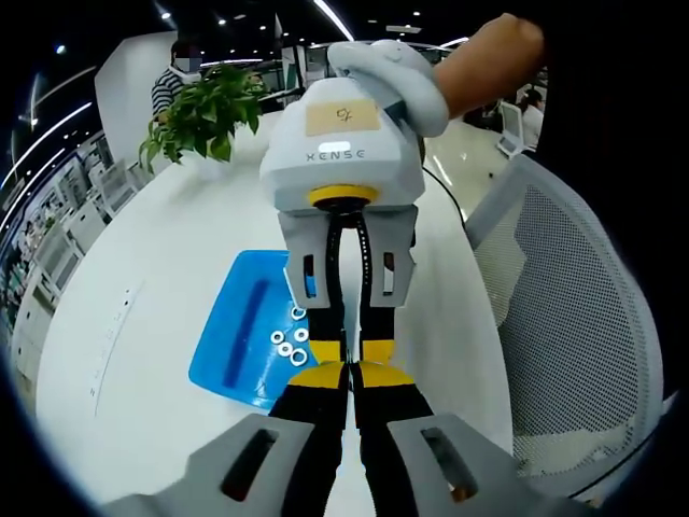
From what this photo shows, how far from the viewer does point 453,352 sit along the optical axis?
20.9cm

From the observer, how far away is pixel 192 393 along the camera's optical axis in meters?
0.180

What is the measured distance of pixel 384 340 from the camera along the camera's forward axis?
139 millimetres

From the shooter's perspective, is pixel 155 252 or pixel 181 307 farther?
pixel 155 252

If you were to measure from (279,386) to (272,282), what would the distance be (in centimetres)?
13.7

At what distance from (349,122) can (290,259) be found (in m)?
0.095

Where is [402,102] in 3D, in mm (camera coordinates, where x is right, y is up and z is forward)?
(20, 60, 71)

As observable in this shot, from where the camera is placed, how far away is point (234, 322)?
229 mm

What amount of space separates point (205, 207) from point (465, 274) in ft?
1.805

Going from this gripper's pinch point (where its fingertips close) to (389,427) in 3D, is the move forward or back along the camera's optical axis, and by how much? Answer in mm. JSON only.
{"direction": "back", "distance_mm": 63}

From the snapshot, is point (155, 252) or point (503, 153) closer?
point (155, 252)

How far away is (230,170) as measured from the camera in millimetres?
594

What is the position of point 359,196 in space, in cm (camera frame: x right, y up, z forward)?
(0.4, 2.3, 8.0)

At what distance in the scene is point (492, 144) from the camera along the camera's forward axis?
117.45 inches

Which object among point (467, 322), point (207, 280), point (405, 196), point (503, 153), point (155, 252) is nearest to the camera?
point (405, 196)

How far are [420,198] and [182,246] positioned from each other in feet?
1.560

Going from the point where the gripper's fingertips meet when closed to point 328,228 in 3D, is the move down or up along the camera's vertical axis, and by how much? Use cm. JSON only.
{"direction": "up", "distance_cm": 7.7}

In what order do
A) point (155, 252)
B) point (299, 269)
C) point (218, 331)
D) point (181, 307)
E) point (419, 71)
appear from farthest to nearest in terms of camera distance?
point (155, 252)
point (181, 307)
point (218, 331)
point (299, 269)
point (419, 71)

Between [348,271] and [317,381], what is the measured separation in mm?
216

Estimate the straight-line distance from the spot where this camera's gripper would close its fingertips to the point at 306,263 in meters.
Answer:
0.069

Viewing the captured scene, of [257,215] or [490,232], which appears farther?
[257,215]

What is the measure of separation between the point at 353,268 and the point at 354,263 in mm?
10

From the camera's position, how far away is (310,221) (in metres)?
0.136

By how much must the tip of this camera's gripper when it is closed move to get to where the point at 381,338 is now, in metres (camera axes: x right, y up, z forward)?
(0.017, 0.008, 0.024)

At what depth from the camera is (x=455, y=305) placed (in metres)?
0.250

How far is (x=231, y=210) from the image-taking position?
0.427 metres

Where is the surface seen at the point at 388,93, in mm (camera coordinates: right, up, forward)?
(15, 64, 70)
